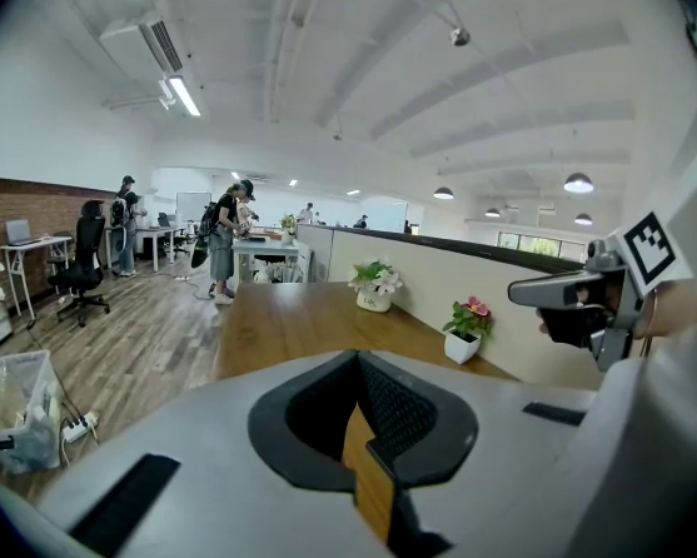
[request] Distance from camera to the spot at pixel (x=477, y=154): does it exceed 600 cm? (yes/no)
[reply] No.
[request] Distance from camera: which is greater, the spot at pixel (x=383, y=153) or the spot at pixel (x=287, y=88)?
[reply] The spot at pixel (x=383, y=153).
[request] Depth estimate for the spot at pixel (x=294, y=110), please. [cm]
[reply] 306 cm.
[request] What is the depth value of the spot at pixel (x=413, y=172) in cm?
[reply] 470 cm.
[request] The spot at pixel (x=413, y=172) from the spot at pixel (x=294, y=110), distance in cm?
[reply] 352 cm.
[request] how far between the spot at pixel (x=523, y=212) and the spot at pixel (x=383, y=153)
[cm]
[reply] 435 cm.
